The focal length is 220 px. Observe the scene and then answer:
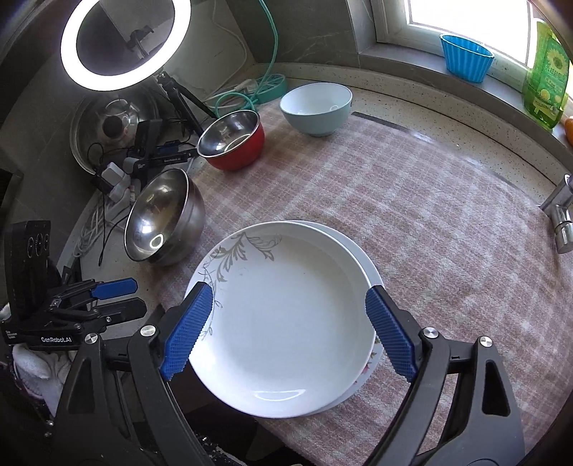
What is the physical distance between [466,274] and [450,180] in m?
0.13

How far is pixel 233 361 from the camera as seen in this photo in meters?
0.18

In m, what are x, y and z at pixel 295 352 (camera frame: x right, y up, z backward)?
(0.008, -0.113, -0.176)

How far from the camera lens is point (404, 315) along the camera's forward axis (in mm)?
79

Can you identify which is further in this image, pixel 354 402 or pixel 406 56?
pixel 406 56

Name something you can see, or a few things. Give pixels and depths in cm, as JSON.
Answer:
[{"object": "checked cloth", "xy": [429, 215], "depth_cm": 21.8}, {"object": "vine-patterned plate", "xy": [283, 315], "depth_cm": 19.8}]

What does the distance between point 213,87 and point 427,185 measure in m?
0.59

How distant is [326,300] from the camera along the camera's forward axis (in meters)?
0.19

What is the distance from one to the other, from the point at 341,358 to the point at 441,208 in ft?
0.66

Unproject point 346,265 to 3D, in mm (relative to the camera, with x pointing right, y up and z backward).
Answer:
(50, -33, -180)

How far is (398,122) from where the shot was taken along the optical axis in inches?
13.24

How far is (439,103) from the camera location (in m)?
0.30

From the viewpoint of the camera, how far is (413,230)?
0.22 meters

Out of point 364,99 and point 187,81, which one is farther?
point 187,81

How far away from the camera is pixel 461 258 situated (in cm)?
18.3

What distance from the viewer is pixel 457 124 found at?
296 mm

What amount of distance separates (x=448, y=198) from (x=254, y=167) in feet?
0.93

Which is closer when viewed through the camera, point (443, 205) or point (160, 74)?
point (443, 205)
